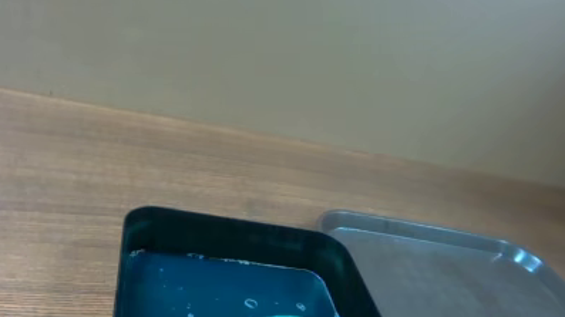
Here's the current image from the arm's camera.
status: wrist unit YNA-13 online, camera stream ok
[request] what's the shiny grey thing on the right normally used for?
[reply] holding or carrying things
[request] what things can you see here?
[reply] a dark bin with blue liquid-like contents, a metal tray, a wooden surface, a wall
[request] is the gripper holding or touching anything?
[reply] nothing that can be seen
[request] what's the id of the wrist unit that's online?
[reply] the wrist unit's id is YNA-13.
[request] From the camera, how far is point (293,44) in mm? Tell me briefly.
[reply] Relative to the camera, point (293,44) sits at a depth of 611 mm.
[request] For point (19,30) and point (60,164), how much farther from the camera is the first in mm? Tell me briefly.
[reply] From the viewpoint, point (19,30) is farther than point (60,164) by approximately 73 mm.
